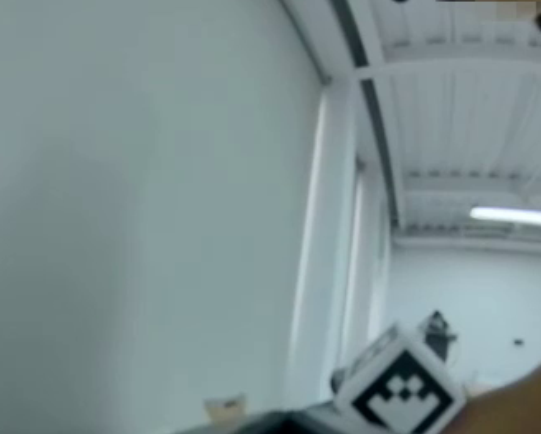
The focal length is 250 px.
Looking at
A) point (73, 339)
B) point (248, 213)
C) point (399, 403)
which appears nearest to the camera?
point (399, 403)

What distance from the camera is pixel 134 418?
1.200 ft

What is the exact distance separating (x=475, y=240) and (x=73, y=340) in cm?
431.4

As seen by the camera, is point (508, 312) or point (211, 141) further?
point (508, 312)

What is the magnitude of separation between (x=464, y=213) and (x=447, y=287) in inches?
47.18

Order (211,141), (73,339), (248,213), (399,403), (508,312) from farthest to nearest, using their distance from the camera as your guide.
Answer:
(508,312) > (248,213) > (211,141) > (73,339) > (399,403)

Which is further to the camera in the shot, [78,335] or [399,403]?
[78,335]

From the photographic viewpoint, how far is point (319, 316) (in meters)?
1.011

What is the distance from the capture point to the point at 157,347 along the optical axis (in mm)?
460

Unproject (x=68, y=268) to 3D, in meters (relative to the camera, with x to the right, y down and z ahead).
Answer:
(-0.335, 0.064, 0.346)

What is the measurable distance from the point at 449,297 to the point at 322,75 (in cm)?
364.1

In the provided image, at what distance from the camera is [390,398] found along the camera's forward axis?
0.365 ft

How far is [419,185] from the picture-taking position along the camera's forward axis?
2699mm

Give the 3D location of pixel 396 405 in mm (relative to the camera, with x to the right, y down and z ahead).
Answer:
(77, 108, 108)

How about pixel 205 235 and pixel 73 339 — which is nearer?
pixel 73 339

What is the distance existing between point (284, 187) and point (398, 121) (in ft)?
5.621

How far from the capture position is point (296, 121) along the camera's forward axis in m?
1.203

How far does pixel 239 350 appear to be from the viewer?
0.702 meters

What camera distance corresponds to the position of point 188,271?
0.576 metres

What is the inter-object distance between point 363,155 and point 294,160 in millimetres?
1338

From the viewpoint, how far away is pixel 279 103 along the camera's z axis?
1066mm

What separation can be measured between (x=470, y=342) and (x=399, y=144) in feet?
10.256

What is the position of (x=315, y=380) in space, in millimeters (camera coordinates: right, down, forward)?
(195, 689, 891)
